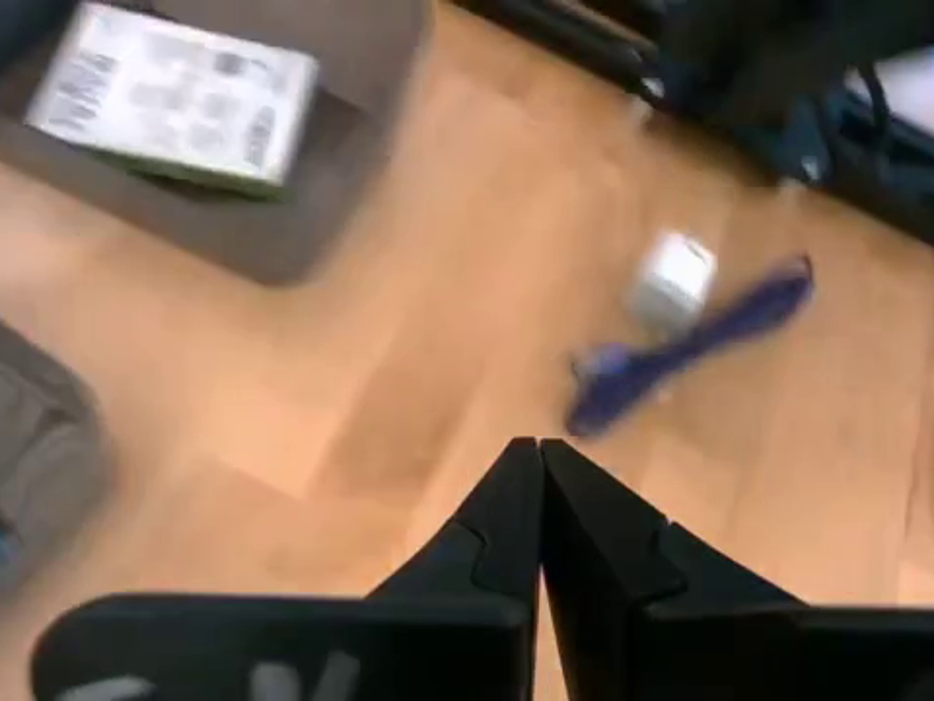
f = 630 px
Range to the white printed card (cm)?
30.2 cm
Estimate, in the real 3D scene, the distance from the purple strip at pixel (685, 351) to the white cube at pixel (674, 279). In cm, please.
3.8 cm
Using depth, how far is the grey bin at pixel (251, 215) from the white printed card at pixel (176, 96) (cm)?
6.8 cm
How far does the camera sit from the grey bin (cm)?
30.3 cm
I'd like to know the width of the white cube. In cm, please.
3.7 cm
